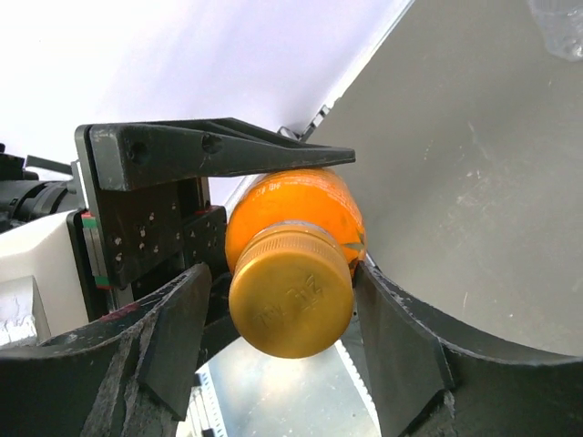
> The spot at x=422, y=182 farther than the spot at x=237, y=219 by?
Approx. 34.5 cm
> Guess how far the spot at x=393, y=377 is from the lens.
Approx. 9.7 cm
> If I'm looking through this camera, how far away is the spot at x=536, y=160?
Approx. 39.8 cm
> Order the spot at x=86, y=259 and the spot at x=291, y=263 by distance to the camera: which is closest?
The spot at x=291, y=263
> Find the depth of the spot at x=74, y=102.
Approx. 53.9 cm
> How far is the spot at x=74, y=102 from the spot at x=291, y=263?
Approx. 57.9 cm
